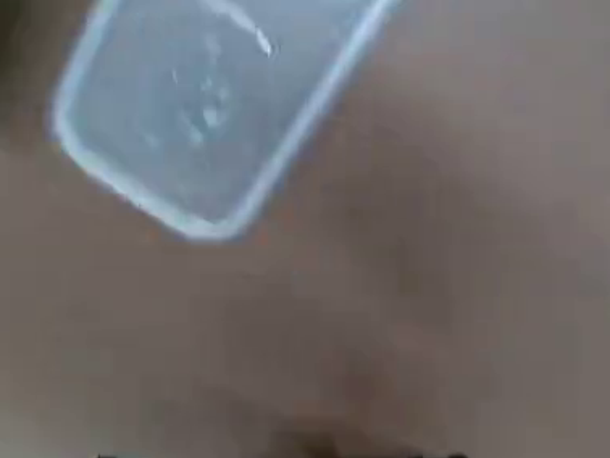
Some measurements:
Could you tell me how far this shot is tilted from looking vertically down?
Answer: 19°
